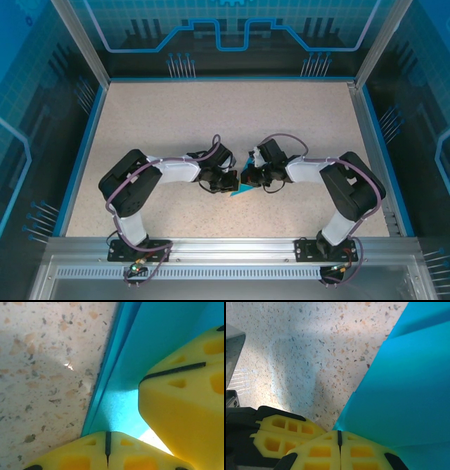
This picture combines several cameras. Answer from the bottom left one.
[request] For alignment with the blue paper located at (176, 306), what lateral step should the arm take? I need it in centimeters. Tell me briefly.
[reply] Looks like 2.7 centimetres right.
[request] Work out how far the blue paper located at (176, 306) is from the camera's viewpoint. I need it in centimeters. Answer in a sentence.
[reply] I'd estimate 8.6 centimetres.
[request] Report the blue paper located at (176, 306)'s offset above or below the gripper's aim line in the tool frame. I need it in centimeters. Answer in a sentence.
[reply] Go 5.5 centimetres up.
